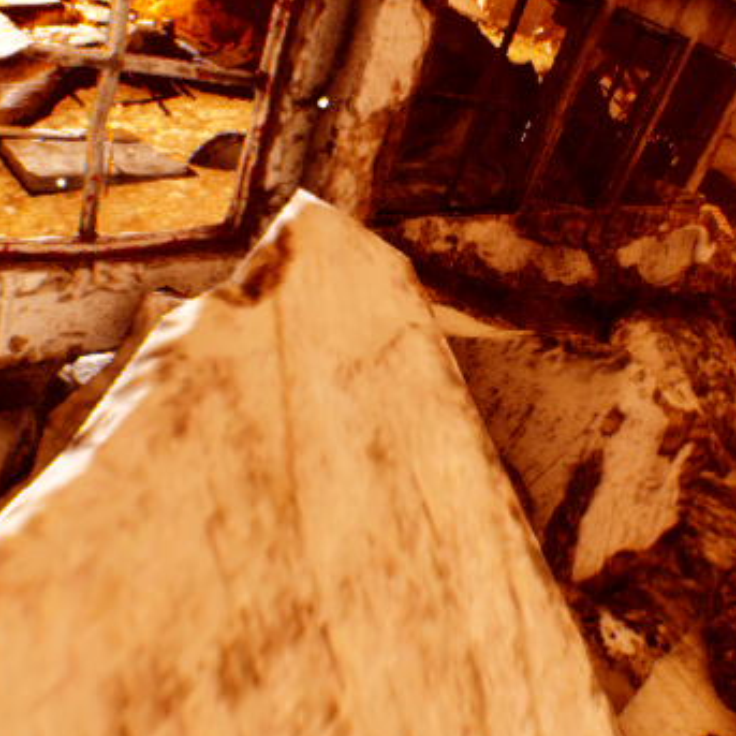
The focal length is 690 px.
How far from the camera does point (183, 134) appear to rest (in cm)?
557

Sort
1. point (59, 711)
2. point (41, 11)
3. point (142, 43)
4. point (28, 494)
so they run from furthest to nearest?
point (41, 11), point (142, 43), point (28, 494), point (59, 711)

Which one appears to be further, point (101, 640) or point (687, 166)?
point (687, 166)

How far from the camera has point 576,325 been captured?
4269 millimetres

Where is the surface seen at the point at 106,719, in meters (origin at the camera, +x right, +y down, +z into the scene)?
(-0.49, 0.67, 1.55)

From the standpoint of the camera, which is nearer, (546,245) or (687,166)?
(546,245)

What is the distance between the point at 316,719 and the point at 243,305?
102cm

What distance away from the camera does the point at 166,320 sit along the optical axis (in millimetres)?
1910

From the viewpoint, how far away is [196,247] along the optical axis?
3.18 metres

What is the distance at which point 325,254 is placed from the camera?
2.13m

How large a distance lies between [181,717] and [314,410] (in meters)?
0.73

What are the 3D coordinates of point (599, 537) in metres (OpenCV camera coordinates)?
(1.04, 0.74, 3.02)

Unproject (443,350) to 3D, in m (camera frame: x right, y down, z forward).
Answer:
(0.26, -0.06, 2.26)

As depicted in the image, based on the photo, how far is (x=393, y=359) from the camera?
2.14 m

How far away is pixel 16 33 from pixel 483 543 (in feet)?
19.5

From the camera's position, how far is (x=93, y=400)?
2.78 meters

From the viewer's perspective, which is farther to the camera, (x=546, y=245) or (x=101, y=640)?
(x=546, y=245)

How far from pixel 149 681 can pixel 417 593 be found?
672 millimetres

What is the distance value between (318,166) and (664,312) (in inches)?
103

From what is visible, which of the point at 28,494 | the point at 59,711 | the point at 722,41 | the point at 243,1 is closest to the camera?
the point at 59,711

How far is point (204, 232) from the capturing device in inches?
125

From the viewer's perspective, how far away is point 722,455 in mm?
4015

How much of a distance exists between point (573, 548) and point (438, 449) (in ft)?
4.04
